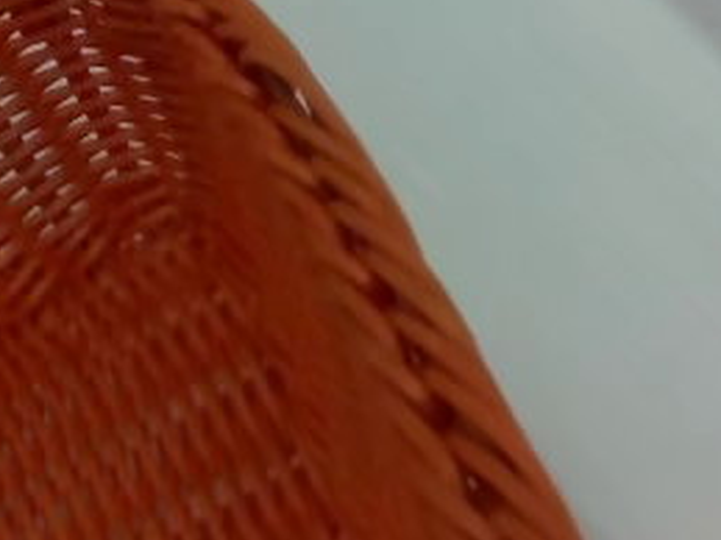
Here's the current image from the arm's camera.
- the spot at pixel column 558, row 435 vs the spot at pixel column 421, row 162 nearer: the spot at pixel column 558, row 435
